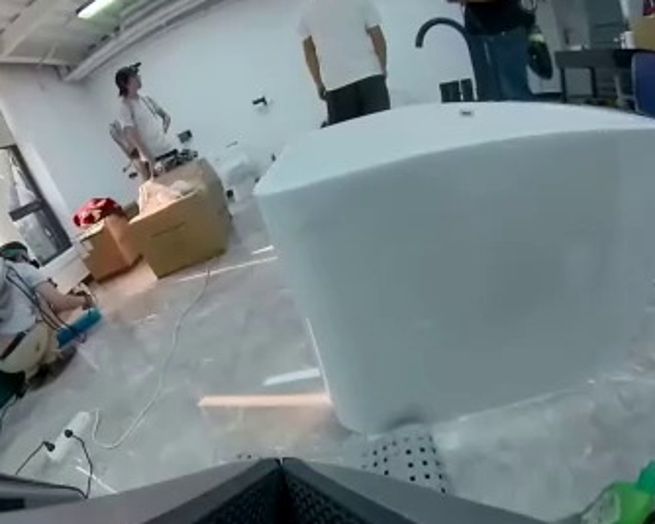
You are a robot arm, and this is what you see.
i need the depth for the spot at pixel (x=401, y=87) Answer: Approximately 365.4 centimeters.
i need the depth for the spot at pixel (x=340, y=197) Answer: Approximately 37.3 centimeters.
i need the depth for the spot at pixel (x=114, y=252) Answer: Approximately 232.9 centimeters.
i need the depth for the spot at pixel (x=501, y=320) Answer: Approximately 47.6 centimeters.
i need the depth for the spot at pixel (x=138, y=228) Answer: Approximately 181.6 centimeters.
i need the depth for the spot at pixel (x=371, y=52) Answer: Approximately 181.1 centimeters.
